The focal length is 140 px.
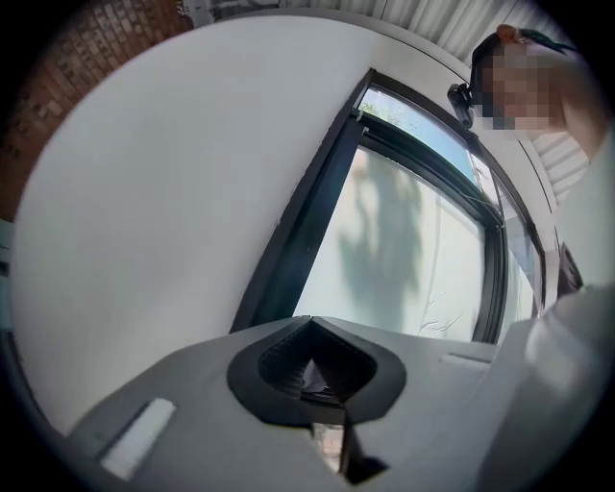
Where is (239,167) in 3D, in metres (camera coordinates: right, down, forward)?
(-0.129, -0.141, 0.237)

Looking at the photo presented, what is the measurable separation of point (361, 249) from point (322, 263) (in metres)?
0.12

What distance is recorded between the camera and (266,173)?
256 mm

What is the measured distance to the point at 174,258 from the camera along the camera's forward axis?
21.0cm

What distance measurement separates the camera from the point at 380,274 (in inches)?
14.66

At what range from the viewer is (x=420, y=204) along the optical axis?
44.3cm

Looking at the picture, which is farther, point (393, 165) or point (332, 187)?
point (393, 165)

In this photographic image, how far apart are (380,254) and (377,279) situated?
0.232 feet

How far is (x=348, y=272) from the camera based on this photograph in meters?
0.36

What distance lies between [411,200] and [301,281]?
18.59 inches

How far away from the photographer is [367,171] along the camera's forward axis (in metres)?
0.44

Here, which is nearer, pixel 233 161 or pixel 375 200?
pixel 233 161

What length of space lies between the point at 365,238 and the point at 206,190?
392 millimetres

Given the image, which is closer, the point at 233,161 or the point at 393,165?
the point at 233,161

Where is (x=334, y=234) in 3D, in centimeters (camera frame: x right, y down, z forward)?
(6.9, -2.3, 38.2)

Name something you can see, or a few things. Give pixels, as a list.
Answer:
- window glass (404, 259)

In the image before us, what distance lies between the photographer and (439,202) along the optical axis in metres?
0.46

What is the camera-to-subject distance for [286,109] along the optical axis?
0.25 metres
